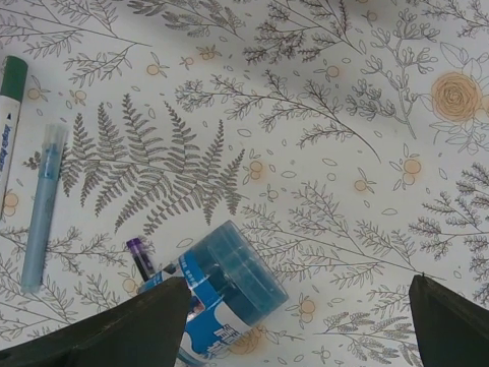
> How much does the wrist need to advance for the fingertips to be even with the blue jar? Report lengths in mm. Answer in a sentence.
It's 41 mm.
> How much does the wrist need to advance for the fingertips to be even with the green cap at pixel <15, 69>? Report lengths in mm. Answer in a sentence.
It's 195 mm.
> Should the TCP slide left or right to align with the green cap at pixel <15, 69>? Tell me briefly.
Should be left.
